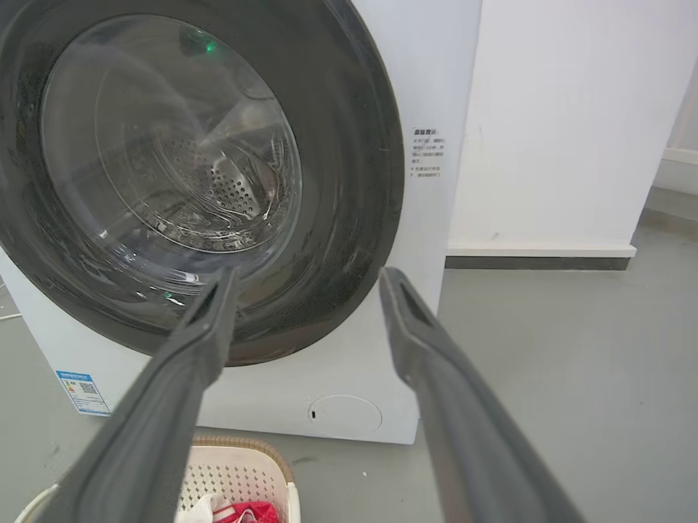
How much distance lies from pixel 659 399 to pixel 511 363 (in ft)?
0.83

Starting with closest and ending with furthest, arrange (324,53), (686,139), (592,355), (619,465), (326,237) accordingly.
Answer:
(324,53), (326,237), (619,465), (592,355), (686,139)

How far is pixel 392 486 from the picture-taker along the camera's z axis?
0.58 meters

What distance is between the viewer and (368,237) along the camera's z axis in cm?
36.9

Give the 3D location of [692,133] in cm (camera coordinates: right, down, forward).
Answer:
(117.4, -44.1, 133.3)

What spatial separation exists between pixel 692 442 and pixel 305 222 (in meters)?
0.75

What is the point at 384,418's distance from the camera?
0.59 meters

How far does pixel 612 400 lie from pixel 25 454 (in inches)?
43.46

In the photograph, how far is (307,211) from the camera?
0.38m

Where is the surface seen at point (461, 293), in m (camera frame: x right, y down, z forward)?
(0.302, 0.086, 1.038)

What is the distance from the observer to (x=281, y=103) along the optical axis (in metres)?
0.33

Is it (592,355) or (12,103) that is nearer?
(12,103)

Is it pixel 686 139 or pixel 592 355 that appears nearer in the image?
pixel 592 355

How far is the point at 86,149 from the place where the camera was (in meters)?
0.40

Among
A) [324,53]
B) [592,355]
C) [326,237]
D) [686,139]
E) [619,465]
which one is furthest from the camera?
[686,139]

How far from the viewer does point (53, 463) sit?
57.5 cm

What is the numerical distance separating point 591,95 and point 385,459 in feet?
3.00

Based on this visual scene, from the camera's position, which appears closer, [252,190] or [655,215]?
[252,190]

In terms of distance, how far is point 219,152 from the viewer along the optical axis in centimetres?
41.9

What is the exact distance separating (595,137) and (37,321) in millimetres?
1233

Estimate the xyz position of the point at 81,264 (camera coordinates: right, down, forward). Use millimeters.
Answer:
(-349, 3, 426)

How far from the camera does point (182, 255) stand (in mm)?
471

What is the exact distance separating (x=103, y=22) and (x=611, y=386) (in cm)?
98.5
